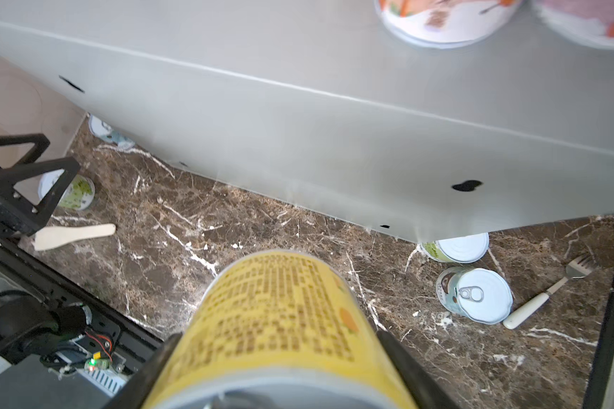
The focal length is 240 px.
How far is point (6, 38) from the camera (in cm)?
20.1
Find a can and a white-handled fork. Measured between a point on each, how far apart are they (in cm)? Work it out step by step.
Can: at (473, 291), depth ≈ 35.7 cm
White-handled fork: at (523, 311), depth ≈ 38.4 cm
Offset across the image ≈ 11.1 cm
Depth offset = 38.4 - 35.7 = 2.7 cm
Distance = sqrt(offset across the image^2 + depth offset^2) = sqrt(11.1^2 + 2.7^2) = 11.4 cm
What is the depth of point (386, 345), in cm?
8.0
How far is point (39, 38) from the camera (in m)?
0.181
